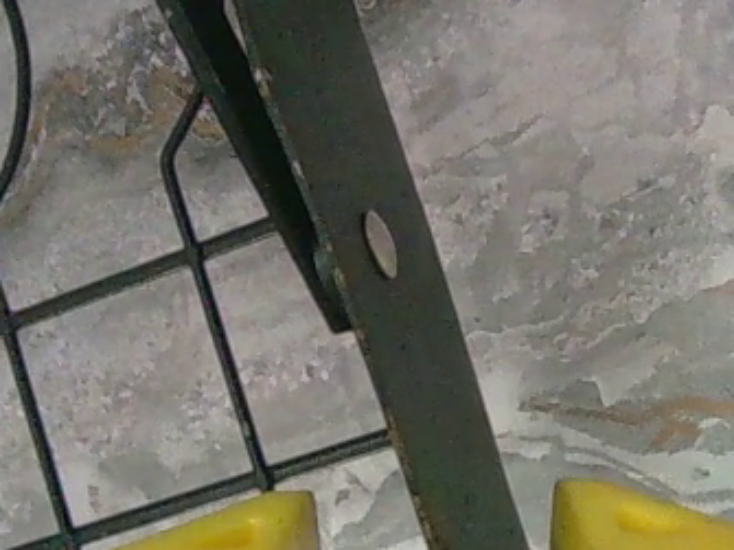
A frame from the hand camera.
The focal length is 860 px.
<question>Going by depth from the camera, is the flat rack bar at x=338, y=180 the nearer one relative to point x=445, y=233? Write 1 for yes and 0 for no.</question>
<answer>1</answer>
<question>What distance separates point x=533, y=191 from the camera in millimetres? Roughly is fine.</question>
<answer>Approx. 144 mm.</answer>
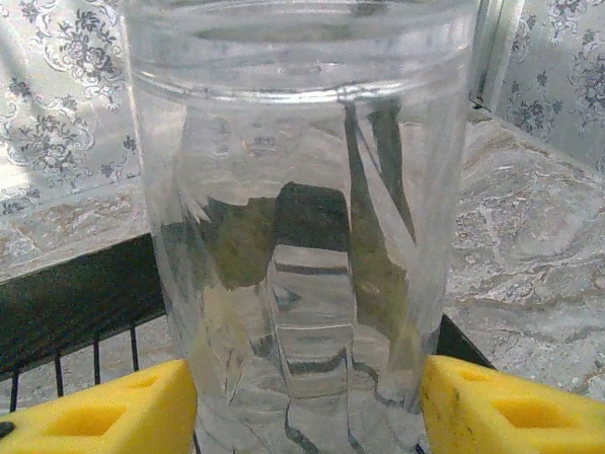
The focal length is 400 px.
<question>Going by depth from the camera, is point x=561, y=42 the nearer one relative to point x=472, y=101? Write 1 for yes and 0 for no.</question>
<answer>1</answer>
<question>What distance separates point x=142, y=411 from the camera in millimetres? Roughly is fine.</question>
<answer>Approx. 66 mm.</answer>
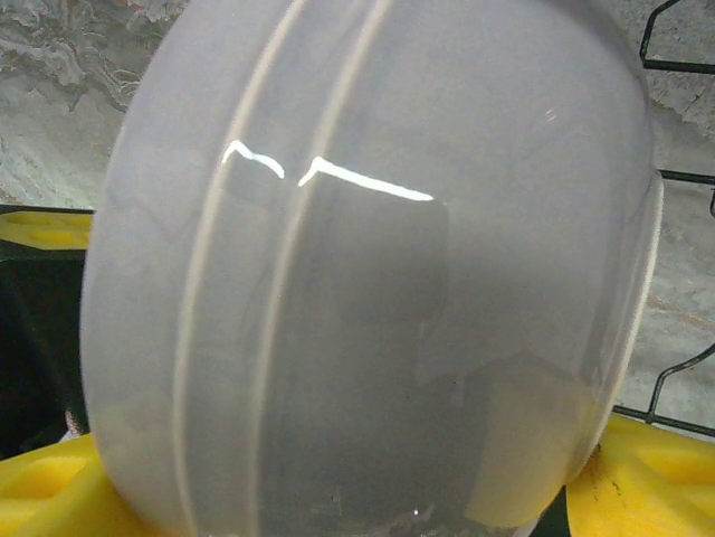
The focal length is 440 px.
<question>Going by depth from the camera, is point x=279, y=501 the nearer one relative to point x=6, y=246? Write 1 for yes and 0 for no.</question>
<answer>1</answer>
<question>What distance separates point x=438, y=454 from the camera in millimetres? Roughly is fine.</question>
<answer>Approx. 63 mm.</answer>
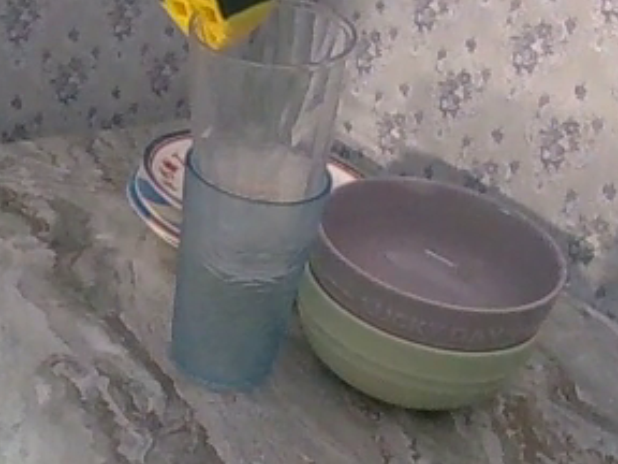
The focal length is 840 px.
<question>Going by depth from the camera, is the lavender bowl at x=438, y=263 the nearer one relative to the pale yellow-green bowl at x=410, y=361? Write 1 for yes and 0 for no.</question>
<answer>0</answer>
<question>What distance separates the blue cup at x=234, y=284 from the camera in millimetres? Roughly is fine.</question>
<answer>Approx. 472 mm.</answer>
